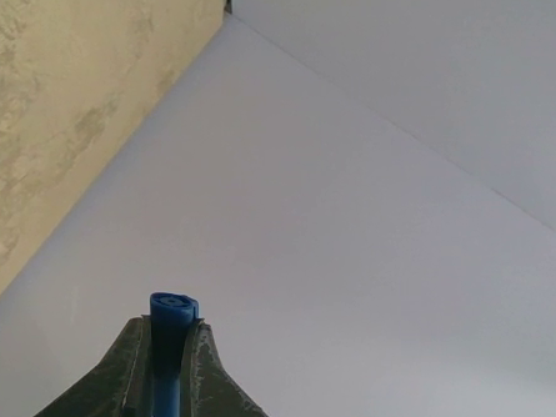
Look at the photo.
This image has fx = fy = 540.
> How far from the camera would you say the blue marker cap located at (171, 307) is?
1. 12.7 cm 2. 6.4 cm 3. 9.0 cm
1.
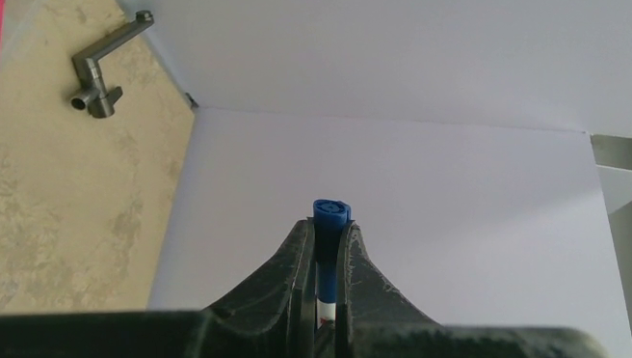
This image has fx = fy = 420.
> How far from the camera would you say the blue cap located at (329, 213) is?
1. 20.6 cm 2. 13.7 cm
2.
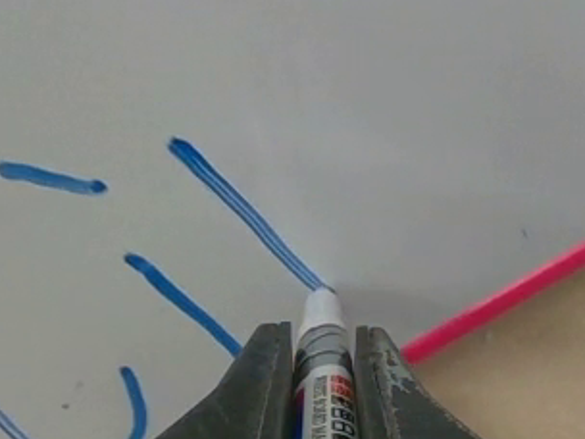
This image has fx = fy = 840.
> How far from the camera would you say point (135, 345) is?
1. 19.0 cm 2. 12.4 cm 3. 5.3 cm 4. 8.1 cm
1.
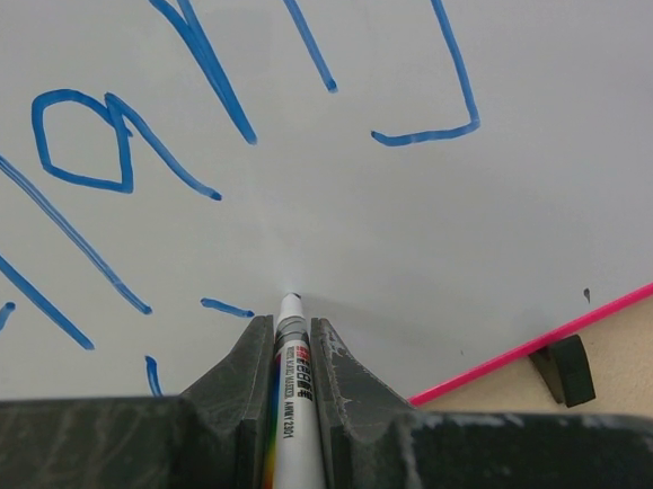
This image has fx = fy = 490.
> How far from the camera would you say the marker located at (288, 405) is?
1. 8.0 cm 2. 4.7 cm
1.
